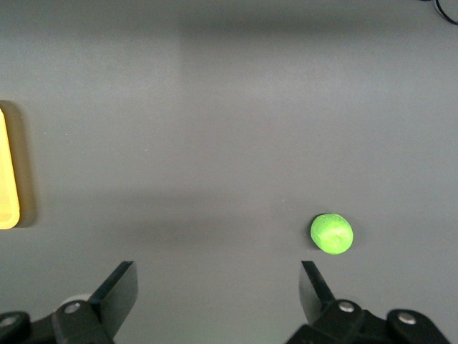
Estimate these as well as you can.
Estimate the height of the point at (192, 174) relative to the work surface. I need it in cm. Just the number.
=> 0
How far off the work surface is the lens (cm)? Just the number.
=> 55
